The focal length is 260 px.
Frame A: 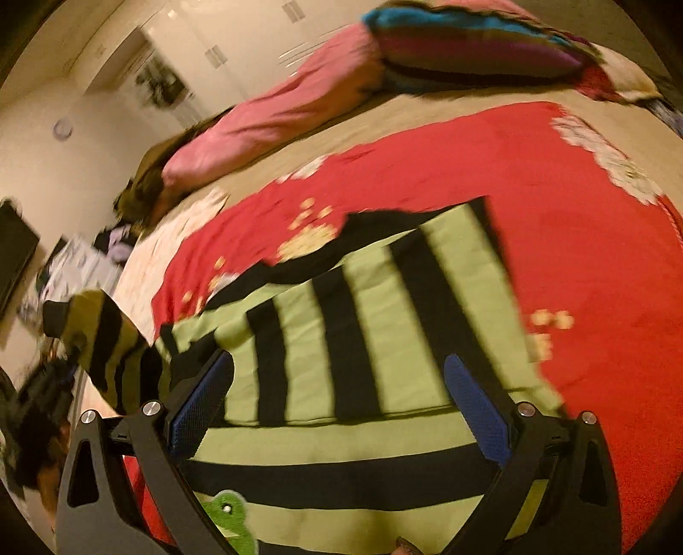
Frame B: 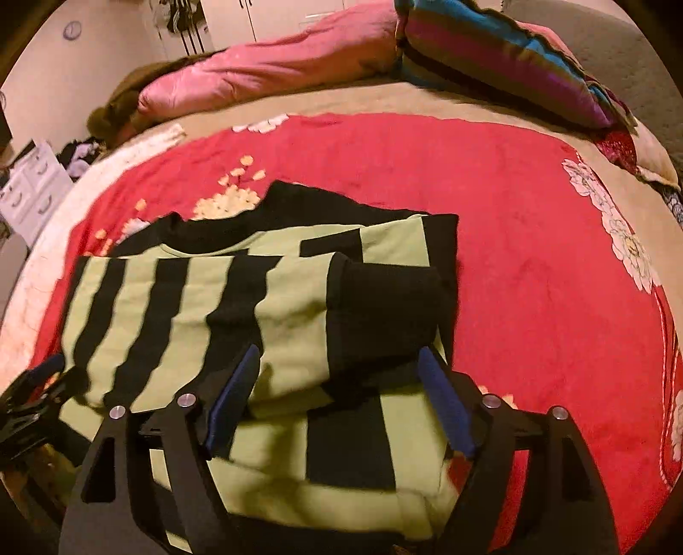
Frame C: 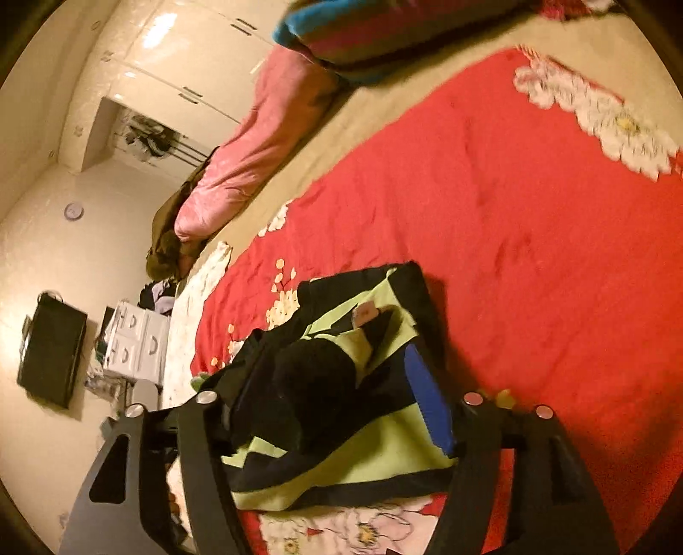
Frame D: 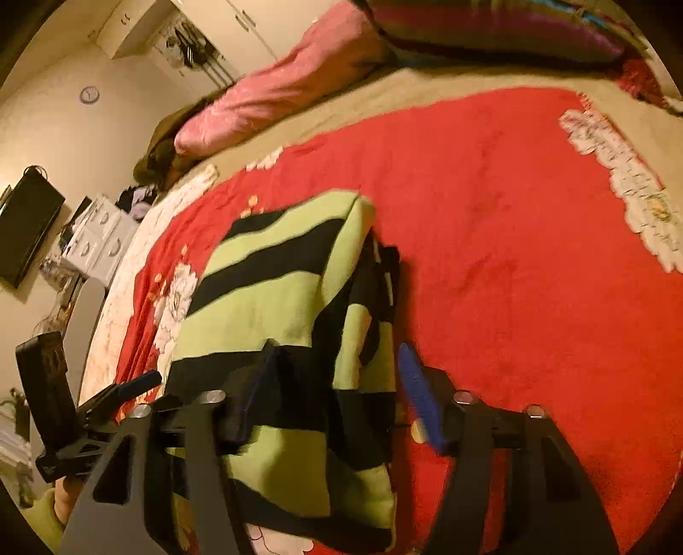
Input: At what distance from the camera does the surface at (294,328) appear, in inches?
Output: 5.2 inches
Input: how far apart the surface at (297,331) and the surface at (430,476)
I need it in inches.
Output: 4.5 inches
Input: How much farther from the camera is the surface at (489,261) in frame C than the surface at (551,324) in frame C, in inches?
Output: 2.0 inches
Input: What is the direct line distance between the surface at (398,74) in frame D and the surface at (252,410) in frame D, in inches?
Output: 25.9 inches
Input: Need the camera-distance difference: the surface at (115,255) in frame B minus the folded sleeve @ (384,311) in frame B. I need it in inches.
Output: 4.4 inches
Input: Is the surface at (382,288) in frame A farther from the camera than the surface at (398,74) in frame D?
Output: nope
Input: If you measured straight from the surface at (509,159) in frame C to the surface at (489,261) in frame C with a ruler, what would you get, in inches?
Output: 4.2 inches
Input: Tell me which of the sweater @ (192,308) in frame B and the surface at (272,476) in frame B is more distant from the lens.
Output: the sweater @ (192,308) in frame B
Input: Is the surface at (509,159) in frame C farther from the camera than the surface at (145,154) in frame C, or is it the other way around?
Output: the surface at (145,154) in frame C
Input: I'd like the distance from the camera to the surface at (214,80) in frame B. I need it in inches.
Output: 19.3 inches
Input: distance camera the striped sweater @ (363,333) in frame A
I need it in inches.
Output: 8.9 inches
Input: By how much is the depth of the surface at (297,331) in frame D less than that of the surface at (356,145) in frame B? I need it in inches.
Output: 5.9 inches
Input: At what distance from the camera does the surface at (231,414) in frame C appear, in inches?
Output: 2.8 inches
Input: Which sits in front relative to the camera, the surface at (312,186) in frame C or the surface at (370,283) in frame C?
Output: the surface at (370,283) in frame C
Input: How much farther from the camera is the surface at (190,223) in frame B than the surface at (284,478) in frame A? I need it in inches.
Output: 2.5 inches
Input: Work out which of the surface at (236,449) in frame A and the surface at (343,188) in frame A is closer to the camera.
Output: the surface at (236,449) in frame A
